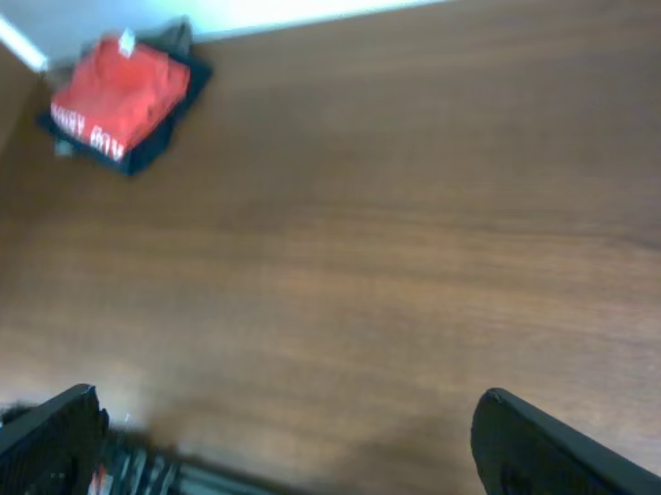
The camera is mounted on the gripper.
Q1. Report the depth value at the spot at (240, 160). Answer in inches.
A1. The spot at (240, 160) sits about 28.1 inches away.

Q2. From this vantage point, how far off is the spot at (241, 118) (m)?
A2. 0.754 meters or so.

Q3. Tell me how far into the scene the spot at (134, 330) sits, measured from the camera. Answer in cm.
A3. Somewhere near 64.0 centimeters.

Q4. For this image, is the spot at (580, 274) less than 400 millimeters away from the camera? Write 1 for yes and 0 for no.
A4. 0

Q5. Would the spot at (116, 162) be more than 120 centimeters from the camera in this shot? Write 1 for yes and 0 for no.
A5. 0

